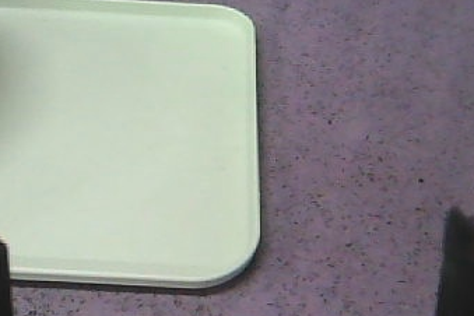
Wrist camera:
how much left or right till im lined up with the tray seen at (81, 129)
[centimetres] left 8.4 centimeters
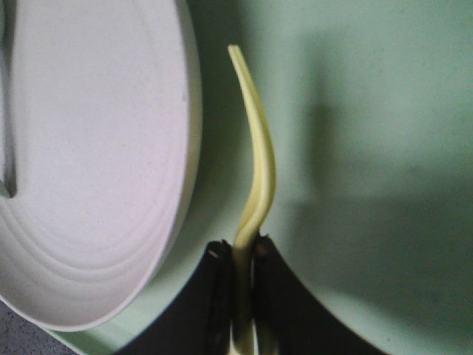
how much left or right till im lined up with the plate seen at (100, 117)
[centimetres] left 7.2 centimeters
